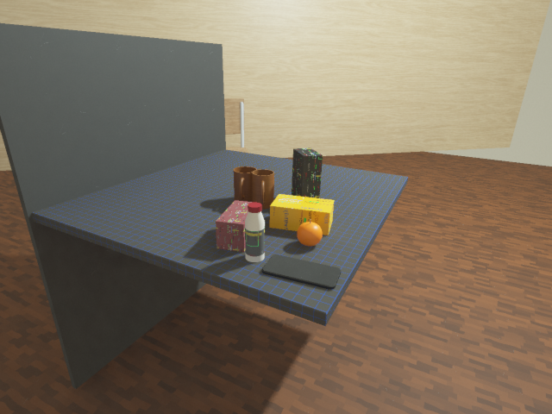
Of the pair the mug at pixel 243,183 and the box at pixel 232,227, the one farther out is the mug.
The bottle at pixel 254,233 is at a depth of 75 cm.
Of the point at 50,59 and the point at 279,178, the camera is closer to the point at 50,59.
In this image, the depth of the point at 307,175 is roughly 106 cm.
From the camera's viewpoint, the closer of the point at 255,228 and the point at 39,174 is the point at 255,228.
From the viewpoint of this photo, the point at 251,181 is 107 cm away.
